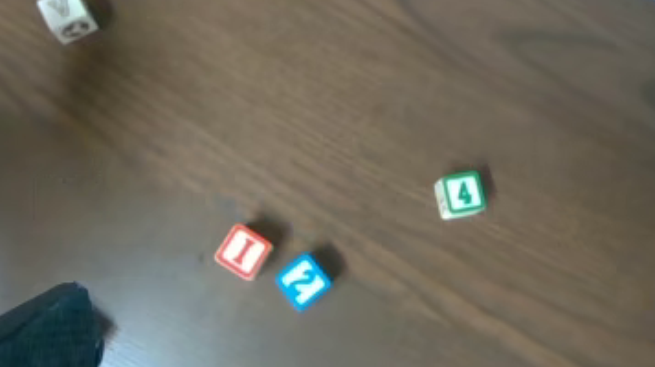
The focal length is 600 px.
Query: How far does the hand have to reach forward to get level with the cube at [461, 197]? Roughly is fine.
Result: ~31 cm
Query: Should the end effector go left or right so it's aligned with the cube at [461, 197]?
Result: Right
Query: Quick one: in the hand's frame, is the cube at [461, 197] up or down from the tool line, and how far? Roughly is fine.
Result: Down 18 cm
